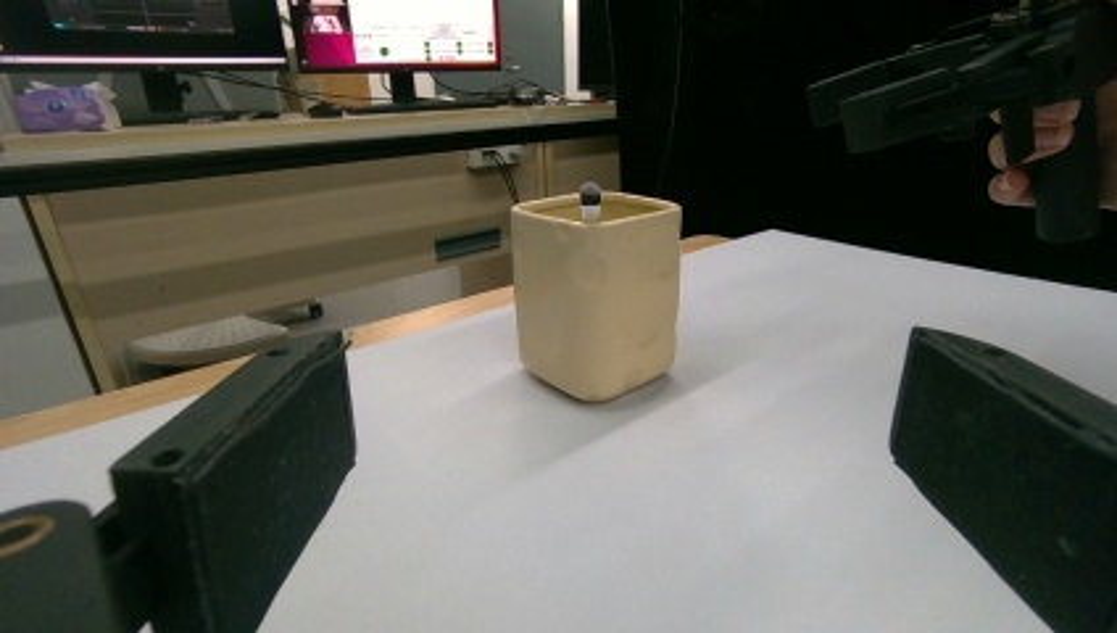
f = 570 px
required jaw opening for the cream square cup @ (594, 270):
9.7 cm
depth of the cream square cup @ (594, 270):
29.9 cm
